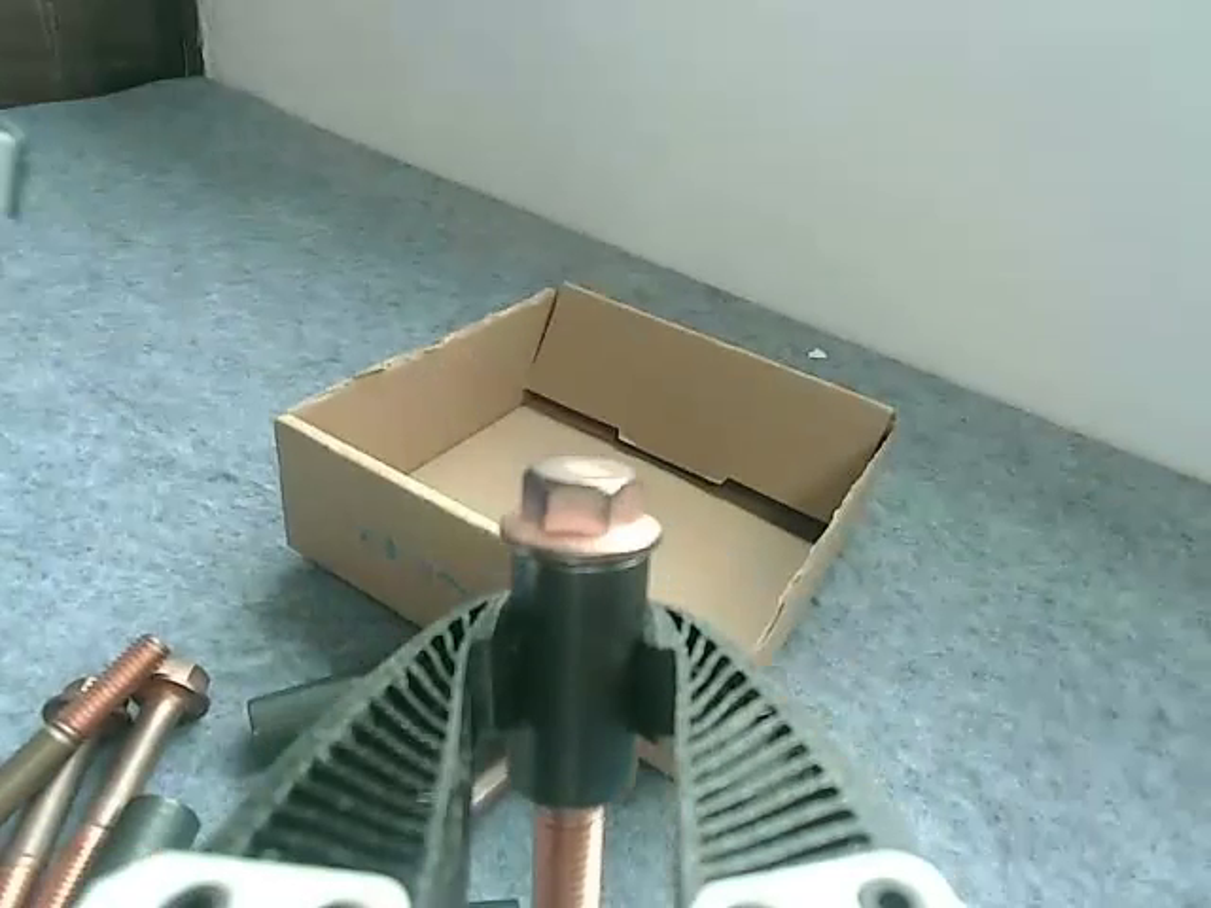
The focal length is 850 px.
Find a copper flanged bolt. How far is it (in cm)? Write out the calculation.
Position in the image: (581, 511)
Opposite edges: (579, 458), (579, 558)
Span in pixels = 558 − 458 = 100 px
Real span ≈ 1.3 cm
Depth = focal length × real span / span in pixels = 850 × 1.3 / 100 = 11.1 cm
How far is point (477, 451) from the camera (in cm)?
34.2
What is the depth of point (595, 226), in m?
0.54
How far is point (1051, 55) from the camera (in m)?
0.37
